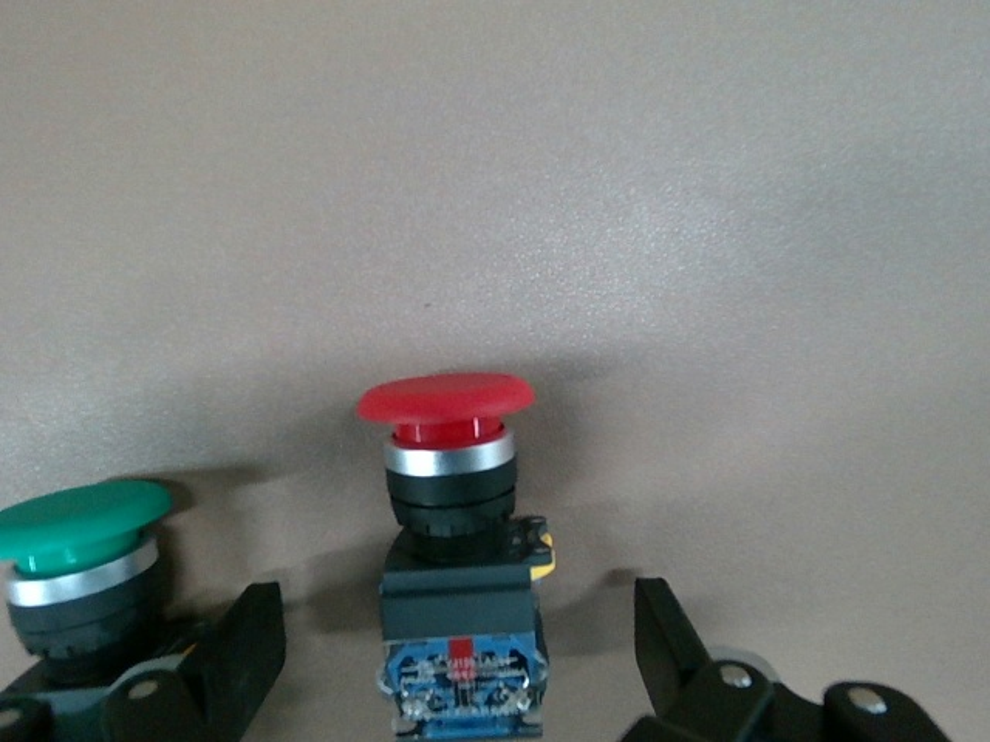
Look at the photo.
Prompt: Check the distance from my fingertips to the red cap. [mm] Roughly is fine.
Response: 62mm

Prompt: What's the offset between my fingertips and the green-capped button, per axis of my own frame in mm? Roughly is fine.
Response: left by 84mm, up by 28mm and back by 29mm

